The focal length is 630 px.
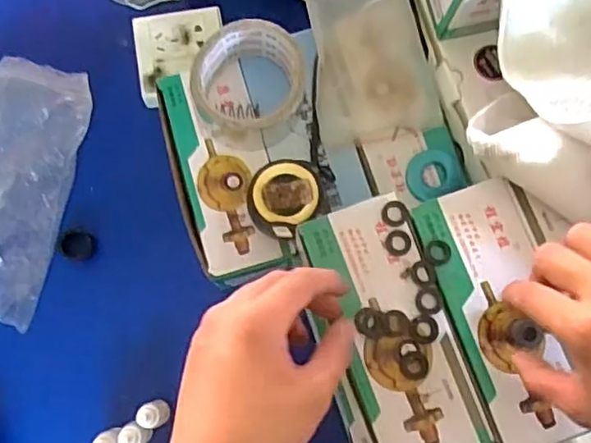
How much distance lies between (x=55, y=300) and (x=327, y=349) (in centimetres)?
33.2

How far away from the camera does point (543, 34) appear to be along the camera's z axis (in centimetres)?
45.4

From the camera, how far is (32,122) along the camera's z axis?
1.855ft

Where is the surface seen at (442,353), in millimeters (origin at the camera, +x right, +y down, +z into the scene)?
(97, 88, 417)

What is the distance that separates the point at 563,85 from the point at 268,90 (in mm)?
237

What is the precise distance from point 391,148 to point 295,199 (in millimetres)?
105

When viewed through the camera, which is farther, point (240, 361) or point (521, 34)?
point (521, 34)

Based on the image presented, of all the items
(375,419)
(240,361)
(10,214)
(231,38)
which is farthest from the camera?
(10,214)

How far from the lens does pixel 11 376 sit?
56.1 cm

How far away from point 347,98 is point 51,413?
388mm

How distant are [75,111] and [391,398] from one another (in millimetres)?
377

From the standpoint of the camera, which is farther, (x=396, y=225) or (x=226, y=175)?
(x=226, y=175)

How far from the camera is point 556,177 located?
16.11 inches

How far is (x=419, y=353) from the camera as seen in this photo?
16.40 inches

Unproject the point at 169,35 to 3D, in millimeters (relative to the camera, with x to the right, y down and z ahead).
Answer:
(-122, -180, 607)

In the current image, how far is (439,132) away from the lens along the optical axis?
0.522m

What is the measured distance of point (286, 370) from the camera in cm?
32.6

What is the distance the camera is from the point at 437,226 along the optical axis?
435 mm

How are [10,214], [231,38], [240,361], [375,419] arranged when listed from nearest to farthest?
[240,361] → [375,419] → [231,38] → [10,214]

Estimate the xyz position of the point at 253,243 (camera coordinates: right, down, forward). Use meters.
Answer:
(-0.035, 0.018, 0.514)

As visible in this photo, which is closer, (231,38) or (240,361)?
(240,361)

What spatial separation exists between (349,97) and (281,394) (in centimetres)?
29.6

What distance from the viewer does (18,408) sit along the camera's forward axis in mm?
562
